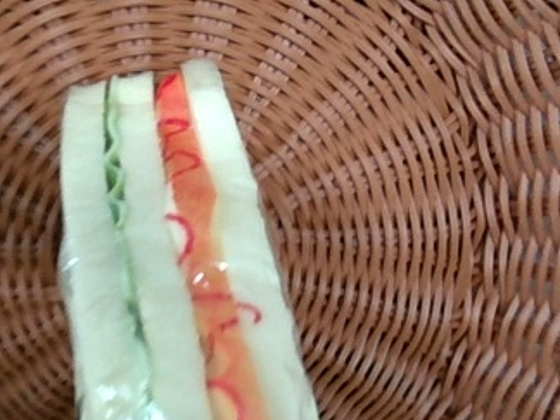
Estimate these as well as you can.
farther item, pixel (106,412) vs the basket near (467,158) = the basket near (467,158)
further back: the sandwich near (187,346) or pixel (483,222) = pixel (483,222)
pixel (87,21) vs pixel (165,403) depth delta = 7 cm
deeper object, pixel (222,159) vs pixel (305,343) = pixel (305,343)
